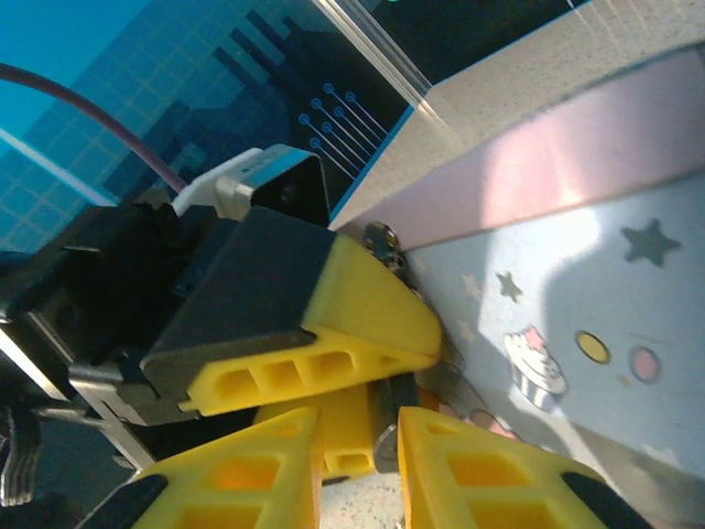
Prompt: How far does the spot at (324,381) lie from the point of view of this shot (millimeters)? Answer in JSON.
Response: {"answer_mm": 107}

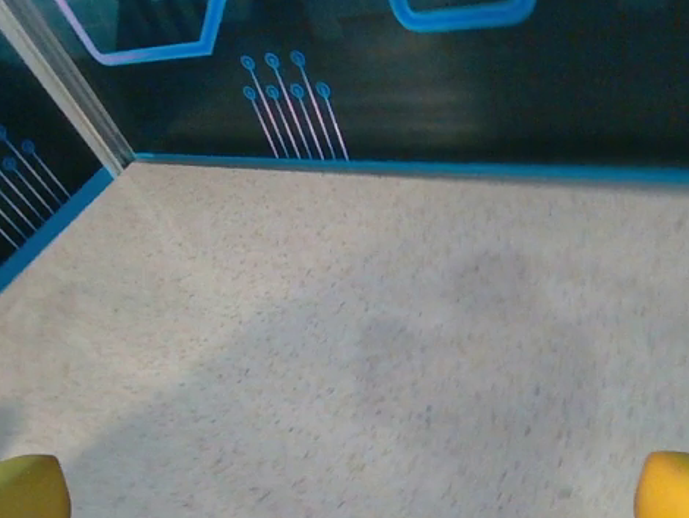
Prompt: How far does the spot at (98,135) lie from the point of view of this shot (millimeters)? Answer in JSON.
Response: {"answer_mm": 880}

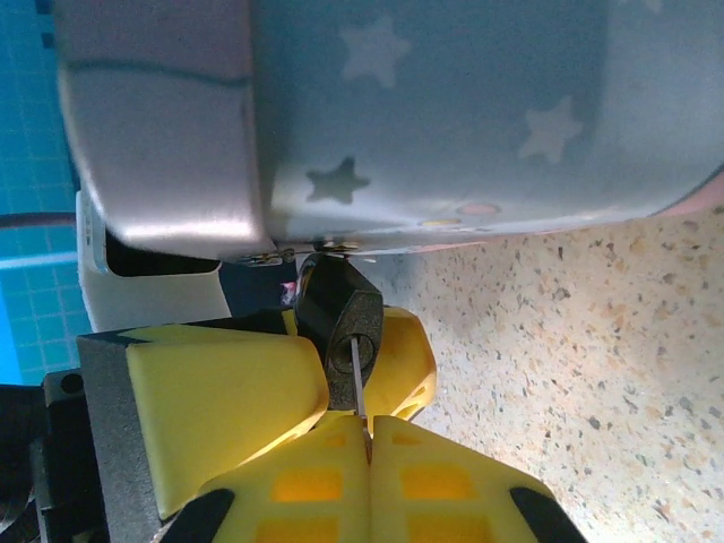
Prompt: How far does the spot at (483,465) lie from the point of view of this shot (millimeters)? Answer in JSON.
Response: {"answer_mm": 69}

